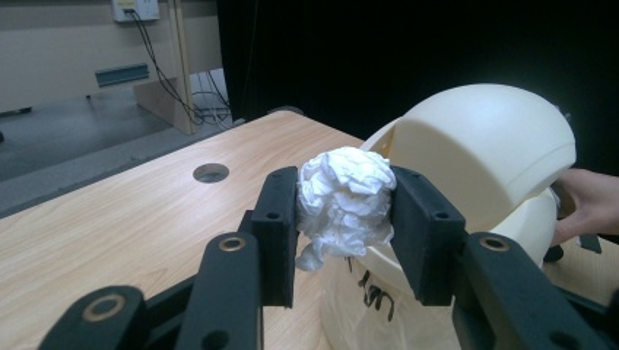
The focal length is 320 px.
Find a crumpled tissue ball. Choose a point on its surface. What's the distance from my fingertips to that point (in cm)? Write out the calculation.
Where the fingertips would meet: at (336, 196), depth: about 11.4 cm
Crumpled tissue ball: at (346, 199), depth: about 9.4 cm
Forward = object depth - fingertip depth = 9.4 - 11.4 = -2.0 cm
Right of the fingertips: about 0.1 cm
Down from the fingertips: about 0.0 cm
Total distance = sqrt(forward^2 + right^2 + down^2) = sqrt((-2.0)^2 + 0.1^2 + 0.0^2) = 2.0 cm
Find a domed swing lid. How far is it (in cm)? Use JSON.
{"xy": [483, 150], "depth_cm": 16.1}
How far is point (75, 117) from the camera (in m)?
1.791
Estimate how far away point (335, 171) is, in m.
0.094
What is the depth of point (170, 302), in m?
0.064
